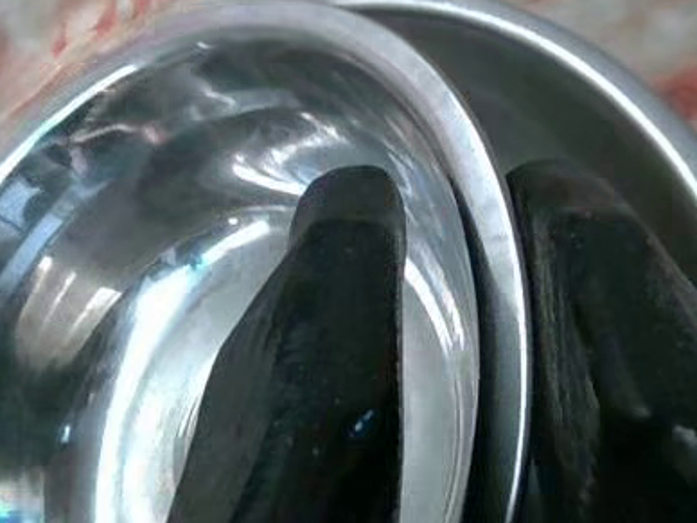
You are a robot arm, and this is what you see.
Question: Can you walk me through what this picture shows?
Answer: Two dark gripper fingers reach up from the bottom of the view over a pair of round, silvery metal vessels that look like bowls. The left one is very shiny inside, while the one behind it on the right looks darker and duller. A blurry red and pale surface shows in the top corners.

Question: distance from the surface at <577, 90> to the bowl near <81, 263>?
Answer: 116 mm.

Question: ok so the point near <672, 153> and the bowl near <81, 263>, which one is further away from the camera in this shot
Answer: The bowl.

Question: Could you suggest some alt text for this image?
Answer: Close-up of two black gripper fingers over shiny, round metal bowls on a red and pale patterned surface.

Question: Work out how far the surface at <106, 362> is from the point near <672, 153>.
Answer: 130 mm.

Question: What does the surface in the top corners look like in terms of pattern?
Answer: It has a blurry, mottled pattern of reddish and pale, cream-like patches.

